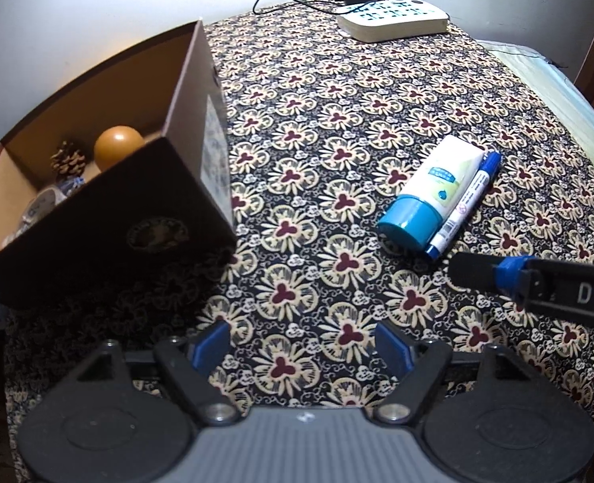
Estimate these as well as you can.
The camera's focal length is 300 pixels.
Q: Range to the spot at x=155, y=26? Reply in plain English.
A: About 43.6cm.
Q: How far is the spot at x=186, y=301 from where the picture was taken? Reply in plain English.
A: I'd say 21.0cm.
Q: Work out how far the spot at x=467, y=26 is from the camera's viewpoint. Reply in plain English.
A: Depth: 54.0cm.
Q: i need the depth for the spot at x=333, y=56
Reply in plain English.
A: It's roughly 32.9cm from the lens.
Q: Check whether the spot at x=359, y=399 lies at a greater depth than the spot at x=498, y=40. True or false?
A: false
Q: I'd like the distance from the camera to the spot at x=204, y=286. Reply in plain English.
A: 21.4cm or so.
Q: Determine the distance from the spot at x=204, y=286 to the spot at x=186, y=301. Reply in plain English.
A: They're about 1.8cm apart.
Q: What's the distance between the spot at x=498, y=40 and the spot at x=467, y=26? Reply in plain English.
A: About 14.0cm apart.
